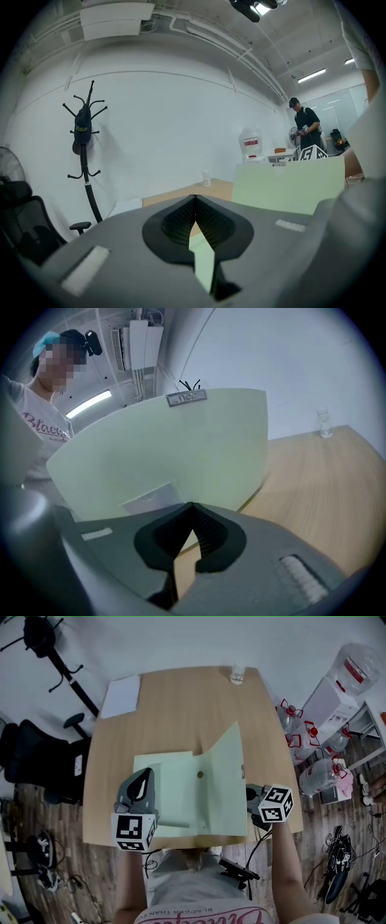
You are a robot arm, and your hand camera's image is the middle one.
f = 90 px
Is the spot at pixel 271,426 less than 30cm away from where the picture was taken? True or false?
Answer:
false
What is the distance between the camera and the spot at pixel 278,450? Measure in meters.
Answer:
0.393m
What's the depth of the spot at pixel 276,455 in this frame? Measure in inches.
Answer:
14.1in
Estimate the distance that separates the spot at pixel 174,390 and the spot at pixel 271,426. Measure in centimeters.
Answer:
171.2cm
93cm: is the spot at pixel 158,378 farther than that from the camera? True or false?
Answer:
true
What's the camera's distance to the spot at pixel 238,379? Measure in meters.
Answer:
0.582m
